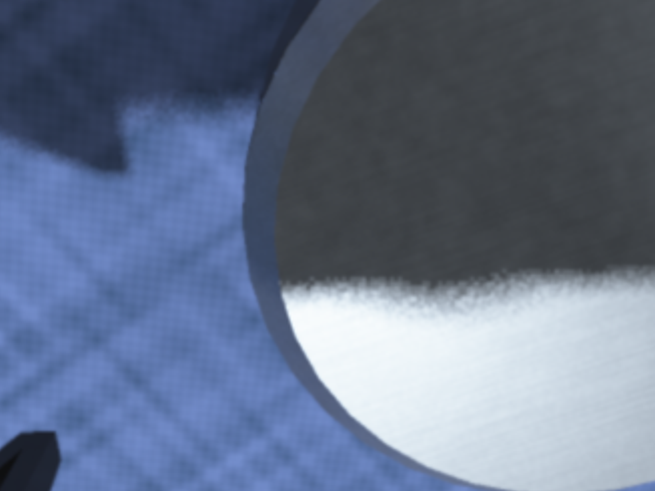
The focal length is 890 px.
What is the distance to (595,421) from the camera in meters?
0.115

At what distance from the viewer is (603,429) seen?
0.116 metres

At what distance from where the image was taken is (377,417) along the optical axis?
11.5 cm

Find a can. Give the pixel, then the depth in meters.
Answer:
(581, 169), 0.100 meters

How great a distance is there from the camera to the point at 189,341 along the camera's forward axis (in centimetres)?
15.0
